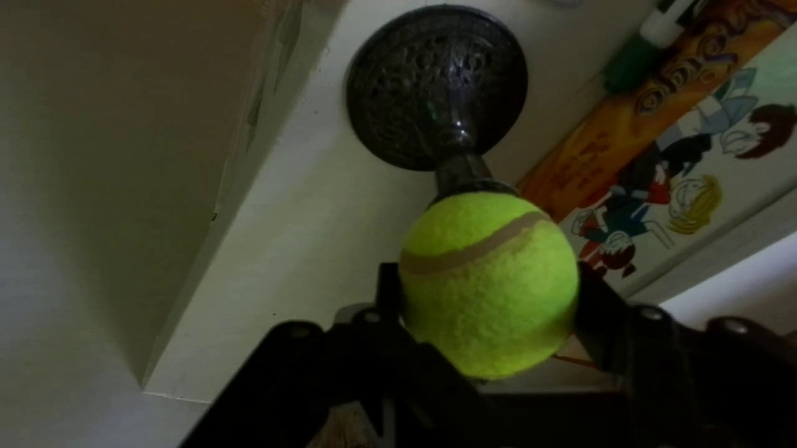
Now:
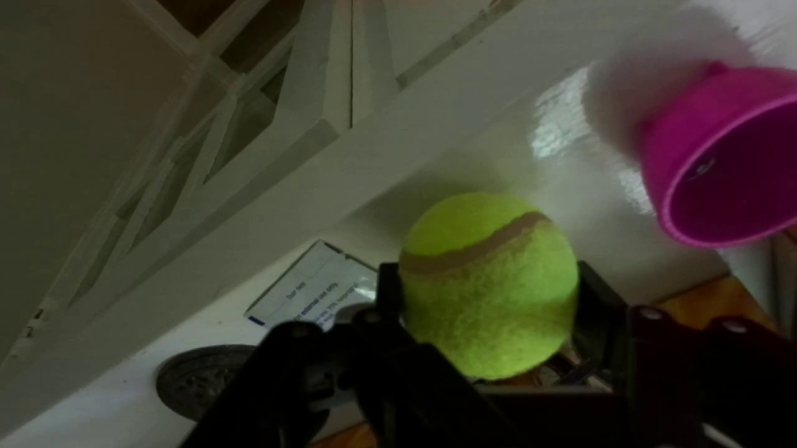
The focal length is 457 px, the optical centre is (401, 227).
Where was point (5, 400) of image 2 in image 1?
[215, 230]
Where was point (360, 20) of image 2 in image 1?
out of view
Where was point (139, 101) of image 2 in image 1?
[231, 44]
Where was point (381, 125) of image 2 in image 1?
out of view
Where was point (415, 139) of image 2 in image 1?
out of view
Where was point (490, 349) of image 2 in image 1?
moved
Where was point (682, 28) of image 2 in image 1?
out of view
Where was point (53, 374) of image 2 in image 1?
[247, 170]
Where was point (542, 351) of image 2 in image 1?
moved
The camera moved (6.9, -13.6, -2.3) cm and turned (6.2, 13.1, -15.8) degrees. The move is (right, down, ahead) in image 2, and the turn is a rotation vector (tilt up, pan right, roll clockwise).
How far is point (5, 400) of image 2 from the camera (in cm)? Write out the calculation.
Match in image 1: (215, 230)
Lens distortion: small
Corrected for the turn = (215, 230) rotated by (-6.2, -13.1, 15.8) degrees = (79, 210)
Parallax in y = 210 - 400 = -190 px
Pixels from centre = 210 - 227 = -17 px
Depth = (focal length * move down - pixels from centre * move ahead) / parallax = (457 * (-13.6) - (-17) * (-2.3)) / (-190) = (-6215.2 - 39.1) / (-190) = -6254.3 / (-190) = 32.9 cm
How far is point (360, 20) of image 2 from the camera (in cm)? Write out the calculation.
Match in image 1: out of view, so can't triangulate
Estimated depth ~ 41.4 cm
